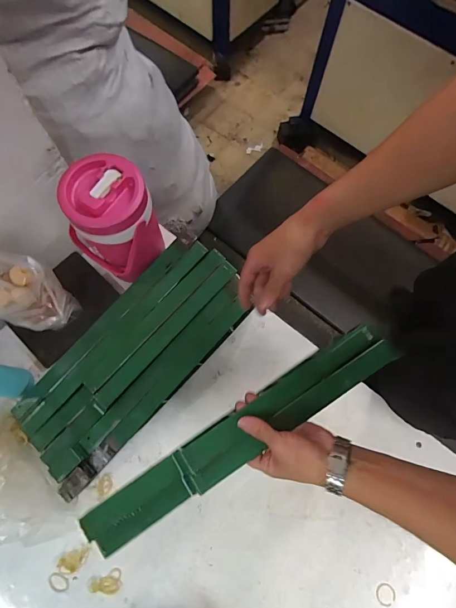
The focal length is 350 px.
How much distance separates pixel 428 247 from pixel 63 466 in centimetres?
153.4

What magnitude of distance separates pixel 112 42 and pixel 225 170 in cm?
107.6

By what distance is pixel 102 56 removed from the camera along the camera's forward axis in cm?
68.7

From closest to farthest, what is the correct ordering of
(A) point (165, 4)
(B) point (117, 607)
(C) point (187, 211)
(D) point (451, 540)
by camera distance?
(D) point (451, 540) → (B) point (117, 607) → (C) point (187, 211) → (A) point (165, 4)

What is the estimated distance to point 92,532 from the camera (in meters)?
0.43

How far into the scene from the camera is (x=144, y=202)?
55.2cm

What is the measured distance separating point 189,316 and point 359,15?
119.3 centimetres

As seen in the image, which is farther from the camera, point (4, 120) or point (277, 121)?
point (277, 121)

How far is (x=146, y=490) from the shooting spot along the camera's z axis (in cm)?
46.4

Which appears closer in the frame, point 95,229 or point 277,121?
point 95,229

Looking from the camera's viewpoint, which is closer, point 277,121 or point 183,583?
point 183,583

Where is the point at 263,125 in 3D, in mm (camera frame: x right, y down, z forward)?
(183, -926, 1801)

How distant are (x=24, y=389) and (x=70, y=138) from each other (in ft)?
1.74

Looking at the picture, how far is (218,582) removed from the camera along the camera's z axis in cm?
60.1

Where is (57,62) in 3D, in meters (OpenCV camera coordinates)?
(-0.312, -0.441, 0.634)

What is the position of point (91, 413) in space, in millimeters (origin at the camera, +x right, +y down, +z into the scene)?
(-242, 194, 618)

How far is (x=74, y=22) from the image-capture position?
0.61 m

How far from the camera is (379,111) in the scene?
4.450 ft

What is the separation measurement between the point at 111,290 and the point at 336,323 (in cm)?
94.1

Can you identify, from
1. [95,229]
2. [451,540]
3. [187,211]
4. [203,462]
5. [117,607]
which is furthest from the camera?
[187,211]

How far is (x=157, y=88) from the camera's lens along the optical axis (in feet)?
2.85

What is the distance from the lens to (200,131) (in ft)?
5.80

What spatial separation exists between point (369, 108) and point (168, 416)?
4.504 feet
